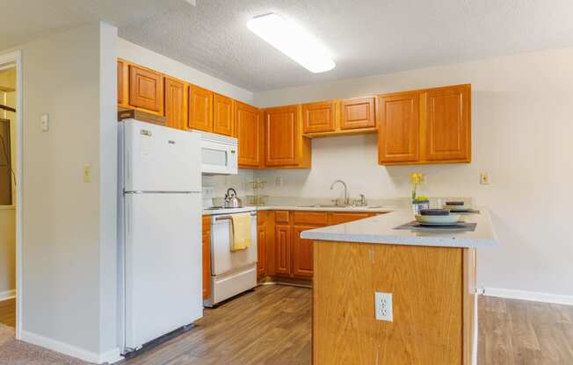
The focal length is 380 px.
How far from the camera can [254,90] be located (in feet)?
16.1

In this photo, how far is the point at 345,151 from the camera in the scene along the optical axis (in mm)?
4465

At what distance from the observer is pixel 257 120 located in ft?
14.9

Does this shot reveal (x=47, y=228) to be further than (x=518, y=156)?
No

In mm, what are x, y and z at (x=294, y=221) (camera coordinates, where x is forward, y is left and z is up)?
(4113, -91, -427)

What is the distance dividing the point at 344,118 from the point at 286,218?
1.27 metres

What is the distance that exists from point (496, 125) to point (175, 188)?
3.12m

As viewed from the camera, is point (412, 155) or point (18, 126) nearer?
point (18, 126)

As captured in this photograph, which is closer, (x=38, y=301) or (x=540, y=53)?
(x=38, y=301)

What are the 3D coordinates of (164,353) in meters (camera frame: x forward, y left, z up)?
(2.45, 0.79, -1.11)

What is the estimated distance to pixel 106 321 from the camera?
7.73 ft

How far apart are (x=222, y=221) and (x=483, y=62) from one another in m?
3.03

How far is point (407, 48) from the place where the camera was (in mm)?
3453

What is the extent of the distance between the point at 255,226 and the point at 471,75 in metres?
2.71

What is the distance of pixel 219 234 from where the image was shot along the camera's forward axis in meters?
3.46

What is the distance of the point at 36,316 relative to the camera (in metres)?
2.63

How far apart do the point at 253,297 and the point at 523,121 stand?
3.13 m

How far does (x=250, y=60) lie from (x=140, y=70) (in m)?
1.11

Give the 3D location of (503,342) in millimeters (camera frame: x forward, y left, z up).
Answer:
(2586, -1489, -1102)

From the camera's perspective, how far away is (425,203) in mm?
2451

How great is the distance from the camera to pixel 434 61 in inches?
151
